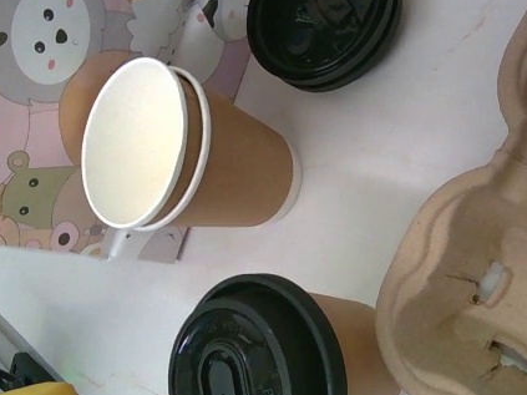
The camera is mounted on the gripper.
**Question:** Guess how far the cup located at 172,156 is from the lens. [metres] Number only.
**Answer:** 0.227

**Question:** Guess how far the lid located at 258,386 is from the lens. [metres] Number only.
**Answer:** 0.181

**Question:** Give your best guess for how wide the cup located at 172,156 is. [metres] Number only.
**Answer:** 0.077

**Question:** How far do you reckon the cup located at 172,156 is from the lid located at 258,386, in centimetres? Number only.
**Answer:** 11.3

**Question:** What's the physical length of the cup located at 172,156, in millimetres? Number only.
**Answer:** 116

